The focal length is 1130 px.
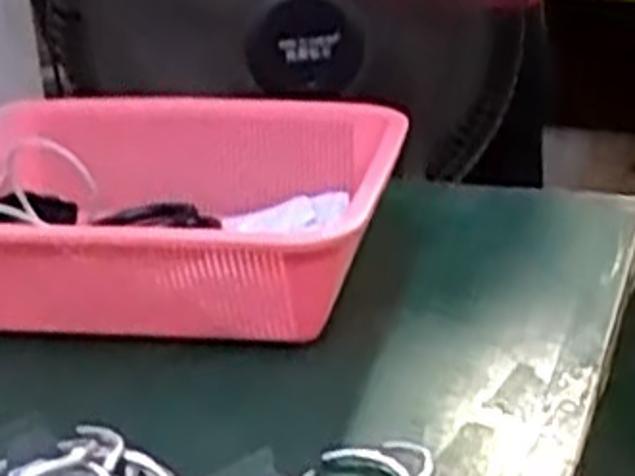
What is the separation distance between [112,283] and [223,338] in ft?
0.219

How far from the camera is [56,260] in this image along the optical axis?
0.592 metres

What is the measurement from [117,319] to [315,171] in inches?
6.85

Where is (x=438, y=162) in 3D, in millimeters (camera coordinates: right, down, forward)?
(106, -67, 988)

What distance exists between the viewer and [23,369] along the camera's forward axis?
61.9 cm

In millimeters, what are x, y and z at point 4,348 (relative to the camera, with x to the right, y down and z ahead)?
(-171, 61, 637)

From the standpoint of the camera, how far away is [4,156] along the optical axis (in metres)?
0.670

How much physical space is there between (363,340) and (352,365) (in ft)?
0.060

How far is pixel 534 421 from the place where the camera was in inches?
21.61

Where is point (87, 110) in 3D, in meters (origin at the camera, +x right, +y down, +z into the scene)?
(-0.148, -0.083, 0.752)

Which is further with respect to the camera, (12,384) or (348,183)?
(348,183)

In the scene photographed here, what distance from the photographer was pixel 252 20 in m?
0.822

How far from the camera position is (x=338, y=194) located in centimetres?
72.6

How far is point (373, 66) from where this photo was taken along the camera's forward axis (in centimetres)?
88.5

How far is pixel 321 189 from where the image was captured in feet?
2.406

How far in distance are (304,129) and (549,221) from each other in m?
0.191

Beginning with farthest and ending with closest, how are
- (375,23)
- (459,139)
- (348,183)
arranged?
1. (459,139)
2. (375,23)
3. (348,183)

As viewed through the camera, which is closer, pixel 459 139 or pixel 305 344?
pixel 305 344

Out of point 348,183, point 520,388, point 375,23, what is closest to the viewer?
point 520,388

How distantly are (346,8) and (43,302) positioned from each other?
0.343 metres

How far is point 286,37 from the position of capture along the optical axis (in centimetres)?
84.5

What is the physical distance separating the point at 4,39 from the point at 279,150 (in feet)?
0.644

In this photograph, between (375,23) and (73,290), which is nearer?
(73,290)
